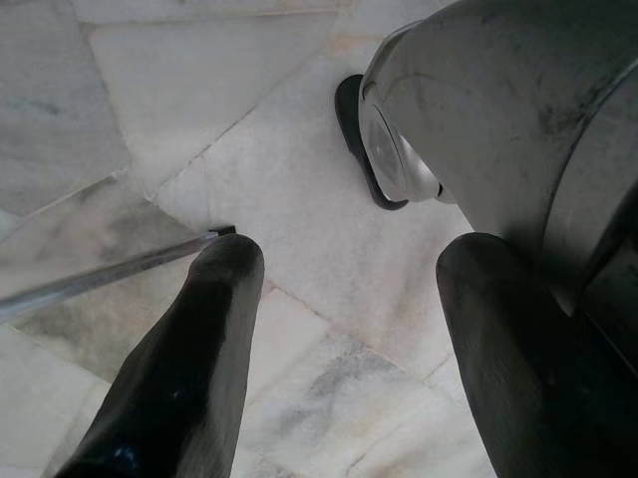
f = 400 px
The image puts the marble floor seen at x=200, y=119 at a depth of 0.529m.
Measured from the camera, the spot at x=67, y=221 is 0.558m away.
From where the picture was taken, the spot at x=413, y=426 is about 0.671m away.
In this image, the depth of the spot at x=40, y=205 is roughly 0.550m.
From where the picture was taken, the spot at x=4, y=41 is about 0.495m away.
